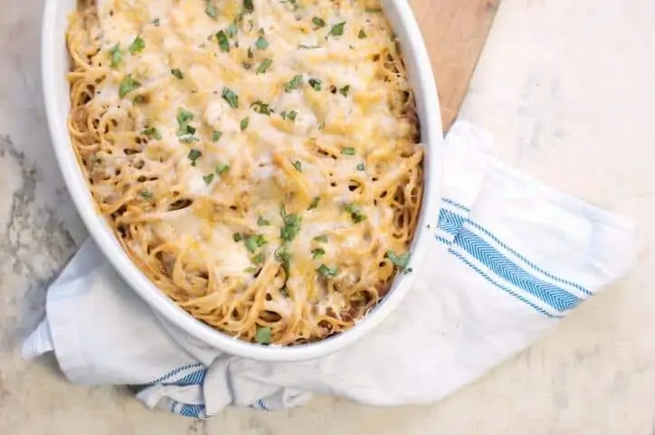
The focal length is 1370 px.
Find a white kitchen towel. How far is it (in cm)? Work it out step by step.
Pixel: (398, 362)
Edge pixels: (27, 357), (633, 244)
Size in the image = √((633 − 27)² + (357 − 244)²) = 616 px
Real size ≈ 40.0 cm
Distance from the camera = focal length × real size ÷ size in the image = 1370 × 40.0 ÷ 616 = 89.0 cm
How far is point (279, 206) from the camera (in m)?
0.80
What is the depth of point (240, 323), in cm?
78.4
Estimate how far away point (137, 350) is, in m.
0.86
